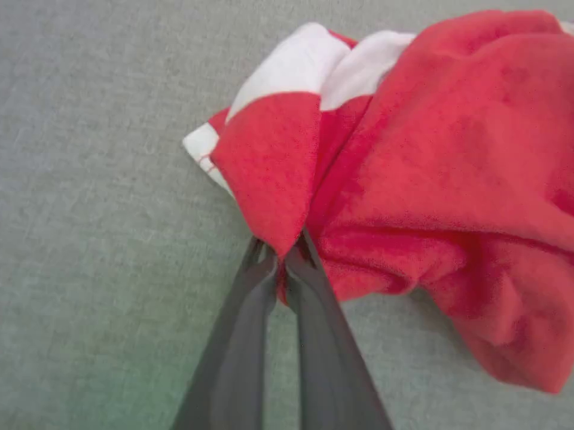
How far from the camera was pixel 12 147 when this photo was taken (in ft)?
0.348

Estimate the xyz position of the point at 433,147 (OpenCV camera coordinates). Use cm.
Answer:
(5.0, -2.3, 10.1)

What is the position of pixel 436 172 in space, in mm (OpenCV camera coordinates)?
(50, -14, 101)

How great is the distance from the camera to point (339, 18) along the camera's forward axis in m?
0.163

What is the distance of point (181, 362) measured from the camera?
101mm

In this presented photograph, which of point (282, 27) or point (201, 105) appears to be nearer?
point (201, 105)

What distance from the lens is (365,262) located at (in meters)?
0.106

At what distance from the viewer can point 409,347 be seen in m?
0.119

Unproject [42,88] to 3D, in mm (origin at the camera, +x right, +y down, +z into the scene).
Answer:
(-107, -55, 116)

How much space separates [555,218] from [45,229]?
0.585 feet

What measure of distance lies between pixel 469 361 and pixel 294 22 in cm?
18.2

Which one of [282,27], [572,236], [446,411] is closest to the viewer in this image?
[572,236]

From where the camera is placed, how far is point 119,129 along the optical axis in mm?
117

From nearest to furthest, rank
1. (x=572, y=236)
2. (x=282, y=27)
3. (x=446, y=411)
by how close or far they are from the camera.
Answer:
(x=572, y=236)
(x=446, y=411)
(x=282, y=27)

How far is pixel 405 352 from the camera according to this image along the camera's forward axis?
0.388ft

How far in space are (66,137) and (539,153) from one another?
0.593ft

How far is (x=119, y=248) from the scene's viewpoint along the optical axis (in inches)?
4.13

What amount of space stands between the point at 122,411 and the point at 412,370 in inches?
4.19

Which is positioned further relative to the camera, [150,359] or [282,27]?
[282,27]

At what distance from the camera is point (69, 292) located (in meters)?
0.099

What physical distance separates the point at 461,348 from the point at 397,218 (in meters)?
0.066

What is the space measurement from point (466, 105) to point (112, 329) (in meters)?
0.147

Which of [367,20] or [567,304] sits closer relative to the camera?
[567,304]
